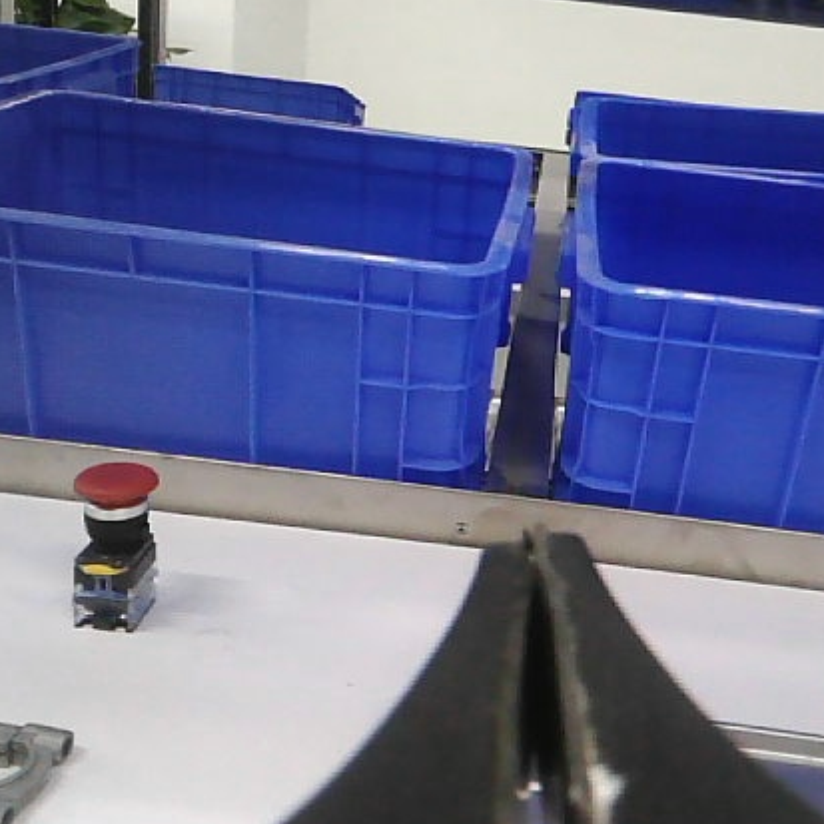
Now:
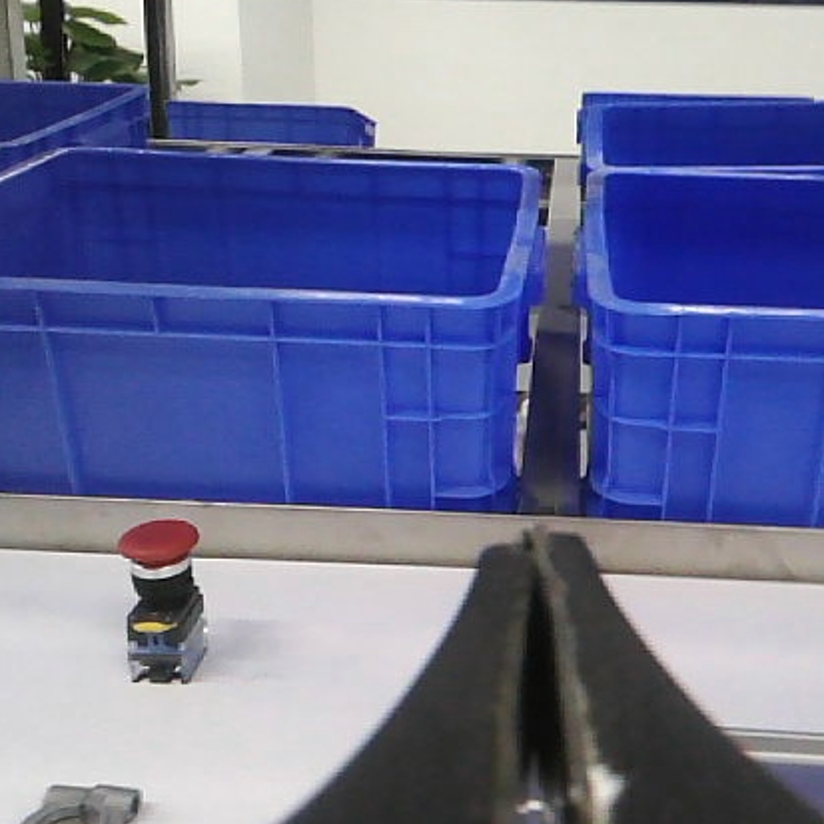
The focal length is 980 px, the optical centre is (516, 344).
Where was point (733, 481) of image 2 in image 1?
[704, 475]
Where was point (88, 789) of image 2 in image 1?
[18, 726]
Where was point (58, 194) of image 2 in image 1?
[38, 134]
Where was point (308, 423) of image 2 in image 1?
[279, 382]
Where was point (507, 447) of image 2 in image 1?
[480, 423]
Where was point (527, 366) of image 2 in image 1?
[504, 349]
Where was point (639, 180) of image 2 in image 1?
[631, 171]
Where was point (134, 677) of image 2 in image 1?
[77, 621]
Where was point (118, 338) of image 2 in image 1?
[90, 277]
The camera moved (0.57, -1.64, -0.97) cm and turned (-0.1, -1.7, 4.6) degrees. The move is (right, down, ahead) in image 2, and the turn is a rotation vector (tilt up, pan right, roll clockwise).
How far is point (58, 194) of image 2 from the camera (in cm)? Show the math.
Match in image 1: (38, 134)
Lens distortion: small
Without the rotation = (38, 134) rotated by (0.1, 1.7, -4.6) degrees = (58, 173)
Disparity in y = 173 - 194 = -21 px
Pixels from centre = 173 - 344 = -171 px
Depth = (focal length × move down - pixels from centre × move ahead) / disparity = (980 × (-1.64) - (-171) × (-0.97)) / (-21) = (-1607.2 - 165.87) / (-21) = -1773.07 / (-21) = 84.4 cm
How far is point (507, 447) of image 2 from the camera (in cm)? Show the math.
Match in image 1: (480, 423)
Lens distortion: small
Without the rotation = (480, 423) rotated by (0.1, 1.7, -4.6) degrees = (515, 423)
Disparity in y = 423 - 447 = -24 px
Pixels from centre = 423 - 344 = 79 px
Depth = (focal length × move down - pixels from centre × move ahead) / disparity = (980 × (-1.64) - 79 × (-0.97)) / (-24) = (-1607.2 - (-76.63)) / (-24) = -1530.57 / (-24) = 63.8 cm
